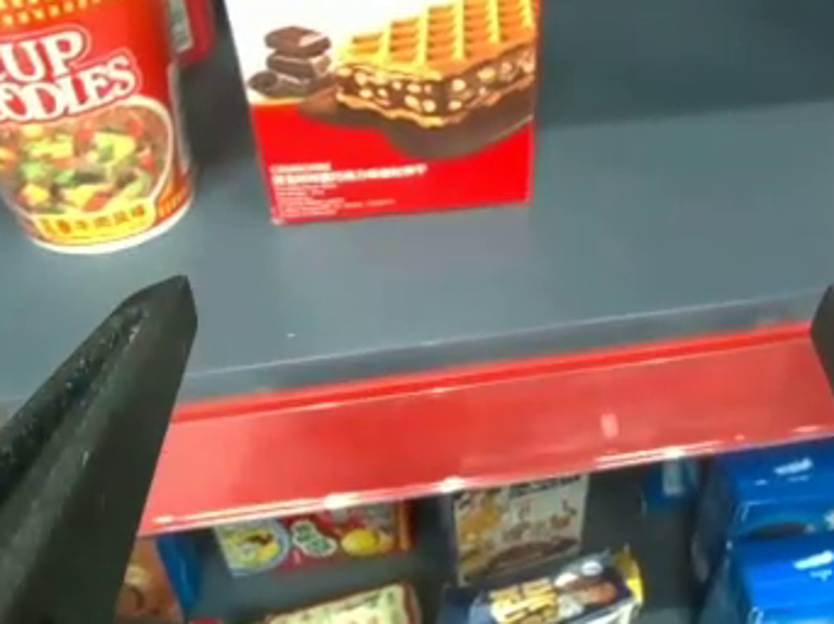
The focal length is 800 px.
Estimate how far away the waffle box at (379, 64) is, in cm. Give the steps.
True span ≈ 9.8 cm
Edges: (240, 64), (537, 64)
Apparent span = 537 - 240 = 297 px
Depth = focal length * true span / apparent span = 800 * 9.8 / 297 = 26.4 cm
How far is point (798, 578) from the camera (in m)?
0.52
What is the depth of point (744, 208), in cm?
30.2
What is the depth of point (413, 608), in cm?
55.0
